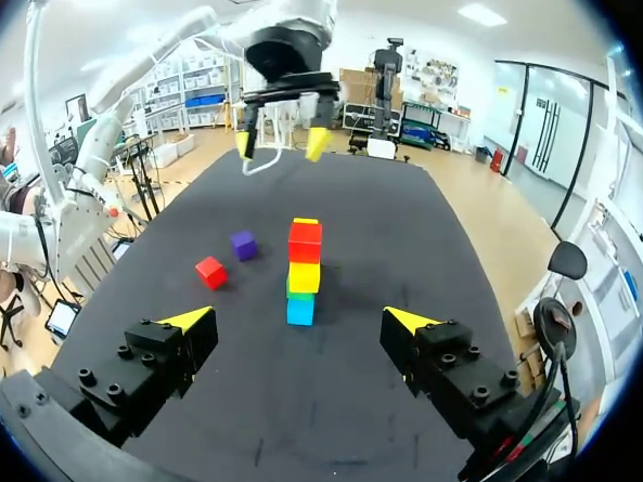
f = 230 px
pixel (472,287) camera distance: 12.8 inches
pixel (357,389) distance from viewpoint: 8.3 inches
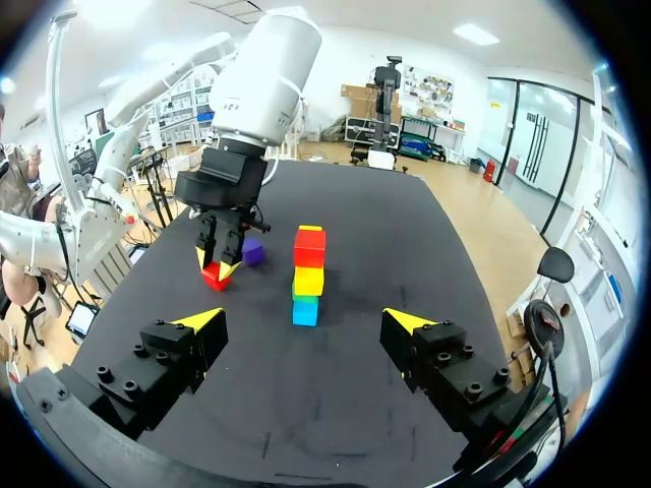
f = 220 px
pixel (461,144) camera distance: 132.0 inches
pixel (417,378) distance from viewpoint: 2.4 inches
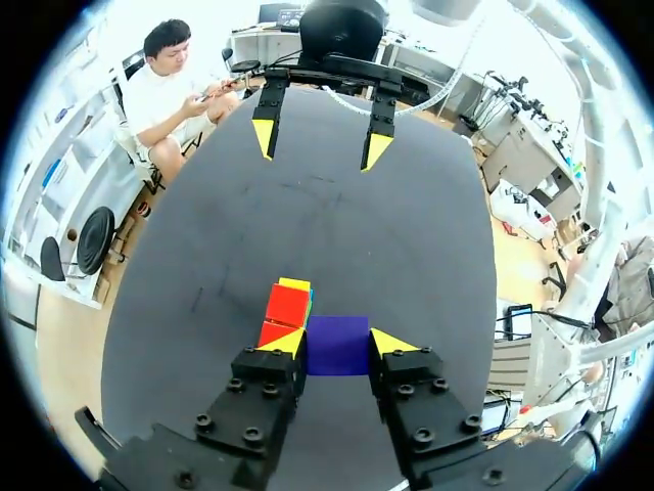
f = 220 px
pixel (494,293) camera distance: 13.0 inches
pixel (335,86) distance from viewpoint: 6.9 inches
